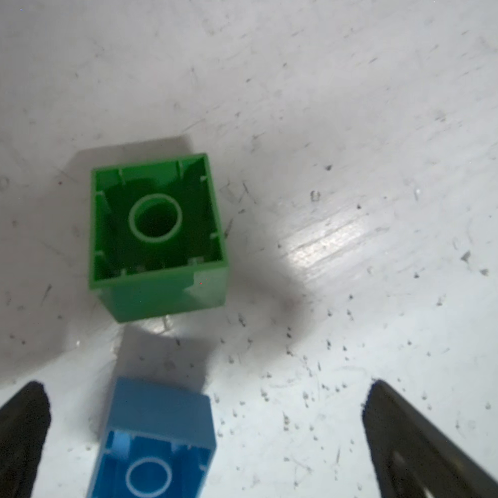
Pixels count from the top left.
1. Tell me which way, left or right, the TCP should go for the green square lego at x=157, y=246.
Left.
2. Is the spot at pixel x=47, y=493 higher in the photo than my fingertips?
No.
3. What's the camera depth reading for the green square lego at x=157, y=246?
8.4 centimeters.
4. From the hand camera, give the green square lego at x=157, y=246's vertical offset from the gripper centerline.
4.1 centimeters up.
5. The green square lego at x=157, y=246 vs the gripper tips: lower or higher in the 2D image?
Higher.
